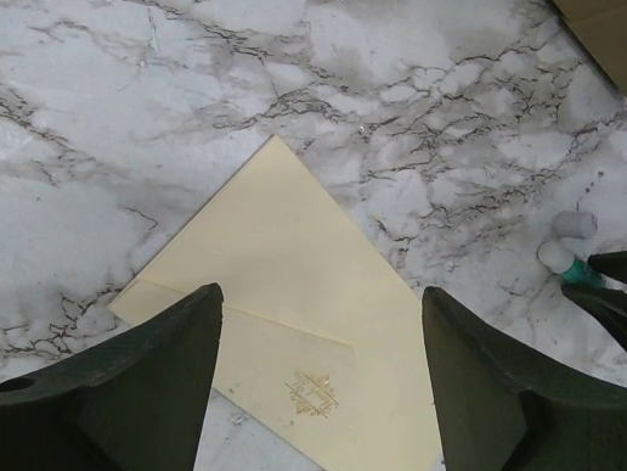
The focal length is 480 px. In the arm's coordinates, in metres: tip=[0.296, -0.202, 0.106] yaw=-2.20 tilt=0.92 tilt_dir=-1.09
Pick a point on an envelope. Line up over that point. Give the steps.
Envelope: at (315, 341)
Going straight down, the gripper lands at: (230, 263)
Gap right in the picture ~ 0.047 m
Gap up in the picture ~ -0.045 m
Picture right, in the arm's axes = (cos(yaw), sin(yaw)) = (cos(-2.20), sin(-2.20)) = (-0.589, -0.808)
Picture up, in the arm's axes = (-sin(yaw), cos(yaw)) = (0.808, -0.589)
Move = gap right * picture right + gap up * picture up = 0.047 * (-0.589, -0.808) + (-0.045) * (0.808, -0.589) = (-0.064, -0.011) m
Goal = tip + move = (0.296, -0.202) + (-0.064, -0.011) = (0.232, -0.213) m
Length of the move = sqrt((-0.064)**2 + (-0.011)**2) = 0.065 m
Lined up before the move (within 0.02 m)? 0.065 >= 0.02, so no
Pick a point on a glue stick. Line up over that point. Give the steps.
Glue stick: at (564, 258)
Going straight down, the gripper lands at: (230, 263)
Gap right in the picture ~ 0.235 m
Gap up in the picture ~ -0.012 m
Picture right, in the arm's axes = (cos(yaw), sin(yaw)) = (cos(-2.20), sin(-2.20)) = (-0.589, -0.808)
Picture up, in the arm's axes = (-sin(yaw), cos(yaw)) = (0.808, -0.589)
Move = gap right * picture right + gap up * picture up = 0.235 * (-0.589, -0.808) + (-0.012) * (0.808, -0.589) = (-0.148, -0.183) m
Goal = tip + move = (0.296, -0.202) + (-0.148, -0.183) = (0.148, -0.385) m
Length of the move = sqrt((-0.148)**2 + (-0.183)**2) = 0.235 m
Lined up before the move (within 0.02 m)? 0.235 >= 0.02, so no
